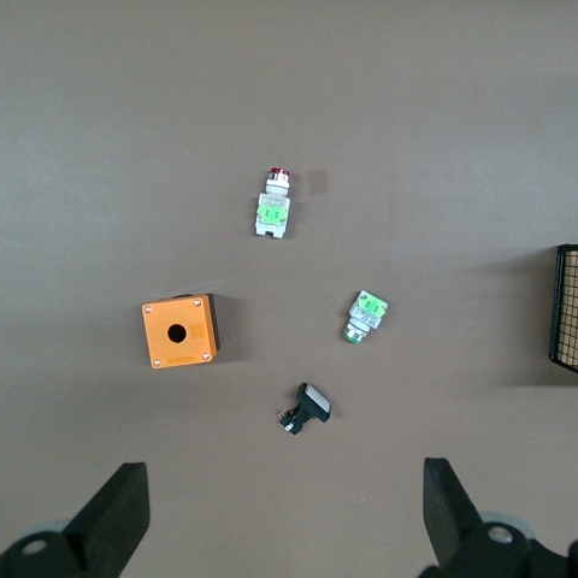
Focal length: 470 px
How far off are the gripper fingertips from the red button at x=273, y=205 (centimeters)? 44.1 cm
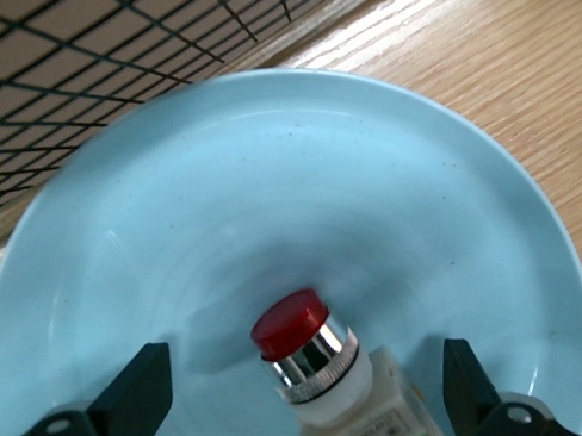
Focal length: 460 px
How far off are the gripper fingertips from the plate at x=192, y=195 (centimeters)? 6.9 cm
